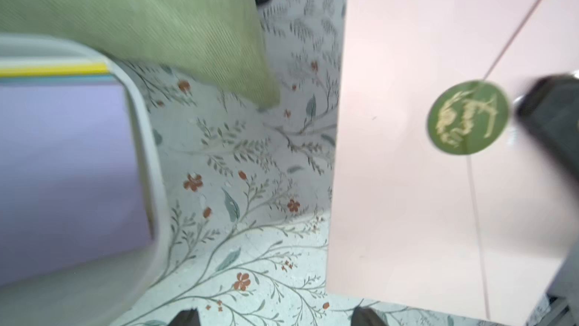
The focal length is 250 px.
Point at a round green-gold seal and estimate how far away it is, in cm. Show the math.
Pixel: (469, 114)
Edge pixels: (443, 92), (492, 142)
Size in the image = sqrt((492 - 443)^2 + (142 - 92)^2) = 70 px
Real size ≈ 2.7 cm
Distance from the camera = focal length * real size / size in the image = 250 * 2.7 / 70 = 9.6 cm
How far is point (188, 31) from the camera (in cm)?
15.3
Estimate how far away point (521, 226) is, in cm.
11.4
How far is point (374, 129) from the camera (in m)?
0.106
